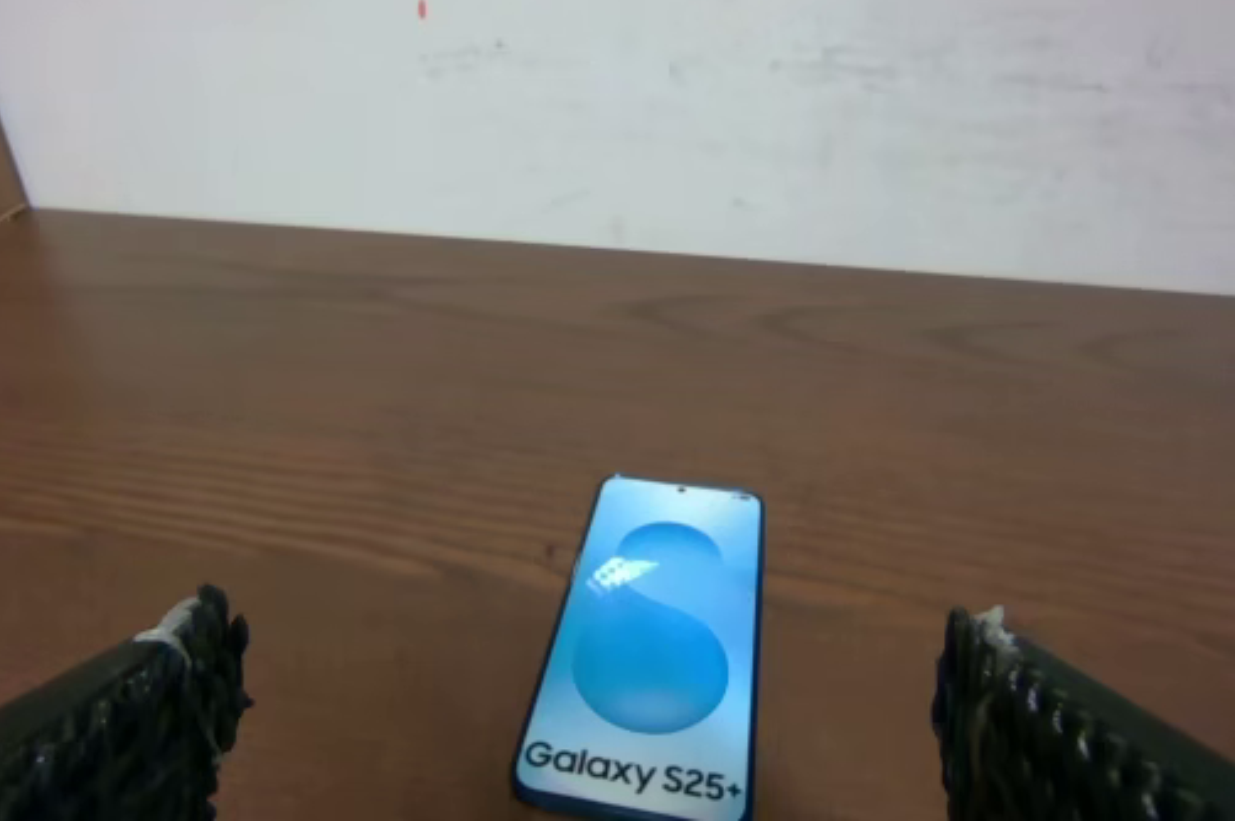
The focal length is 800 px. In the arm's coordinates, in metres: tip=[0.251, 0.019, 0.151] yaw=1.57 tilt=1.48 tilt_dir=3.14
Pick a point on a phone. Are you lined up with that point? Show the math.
Phone: pixel (635, 736)
Going straight down, the gripper lands: below the image
Offset right in the image ≈ 0.018 m
Offset up in the image ≈ 0.097 m
Image right, in the arm's axes = (cos(yaw), sin(yaw)) = (cos(1.57), sin(1.57)) = (0.001, 1.000)
Image up, in the arm's axes = (-sin(yaw), cos(yaw)) = (-1.000, 0.001)
Move = offset right × image right + offset up × image up = 0.018 × (0.001, 1.000) + 0.097 × (-1.000, 0.001) = (-0.097, 0.018) m
New position = tip + move = (0.251, 0.019) + (-0.097, 0.018) = (0.154, 0.037) m
Distance to move = √((-0.097)² + 0.018²) = 0.099 m
Lined up (within 0.02 m)? 0.099 ≥ 0.02, so no
